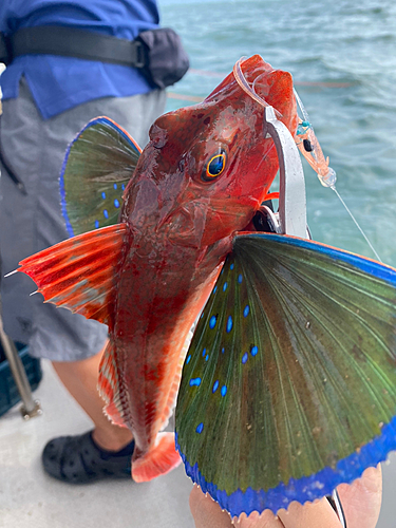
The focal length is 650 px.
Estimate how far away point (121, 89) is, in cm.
154.3
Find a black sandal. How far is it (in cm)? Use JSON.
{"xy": [85, 459], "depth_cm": 185.3}
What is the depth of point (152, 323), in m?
1.024
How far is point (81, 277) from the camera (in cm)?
95.9
